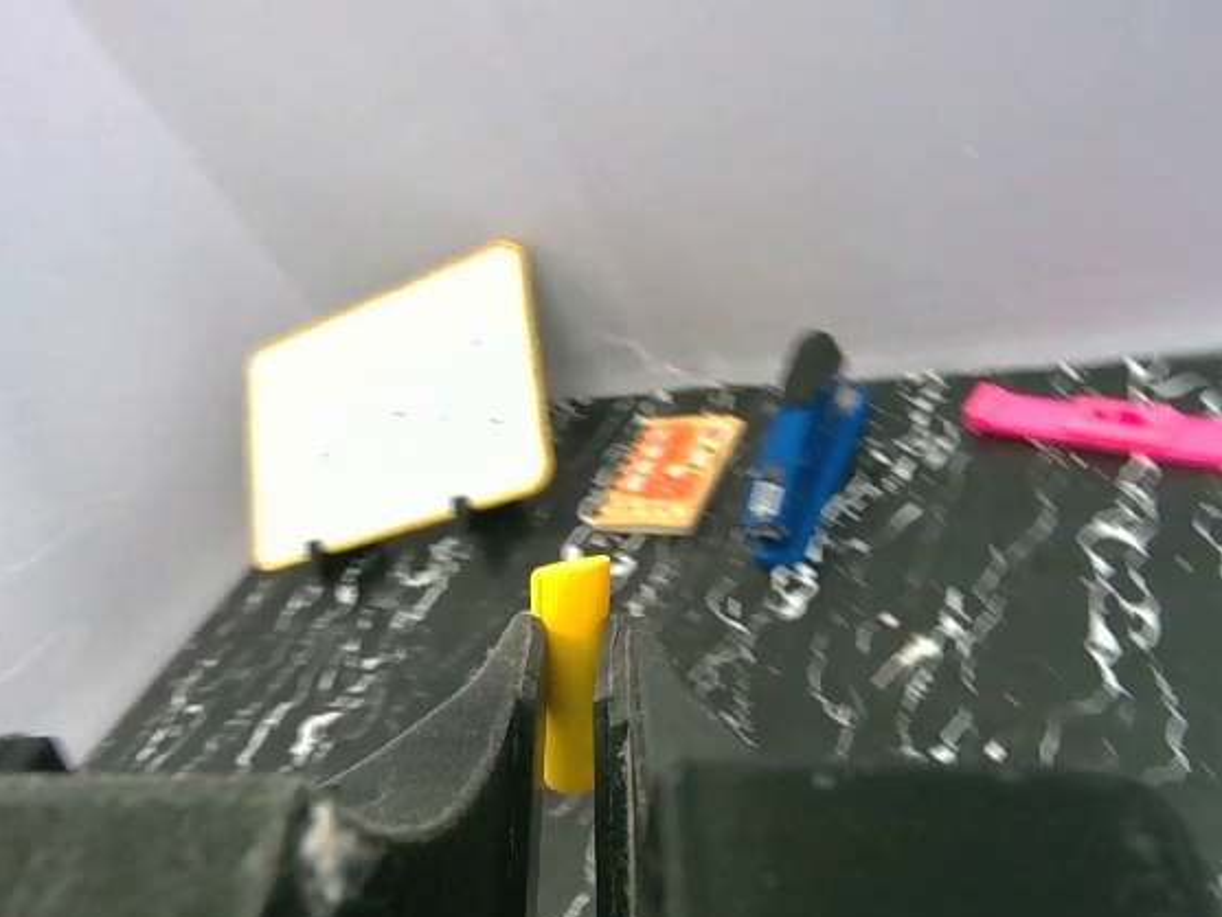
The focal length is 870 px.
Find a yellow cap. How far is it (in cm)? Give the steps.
Location: (567, 591)
Endpoints: (570, 560), (570, 793)
Apparent size = 793 - 560 = 233 px
Physical size ≈ 4.2 cm
Distance from the camera = focal length * physical size / apparent size = 870 * 4.2 / 233 = 15.7 cm
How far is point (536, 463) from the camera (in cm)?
63.0
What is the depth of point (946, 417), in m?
0.517
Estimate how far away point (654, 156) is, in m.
0.562
